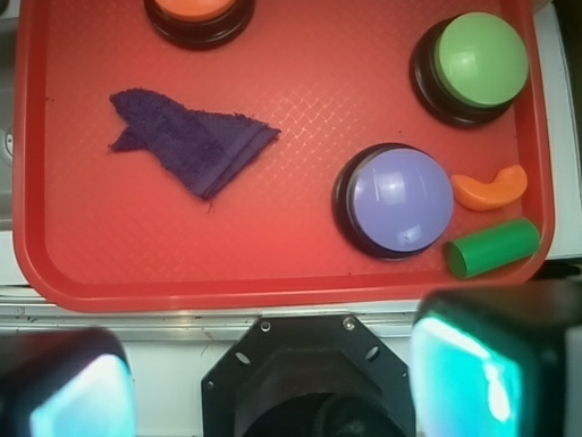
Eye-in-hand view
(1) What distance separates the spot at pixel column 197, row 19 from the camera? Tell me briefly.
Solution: In camera coordinates, the spot at pixel column 197, row 19 has a depth of 10.2 inches.
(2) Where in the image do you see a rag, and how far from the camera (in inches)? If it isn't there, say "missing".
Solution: column 193, row 143, 10.8 inches
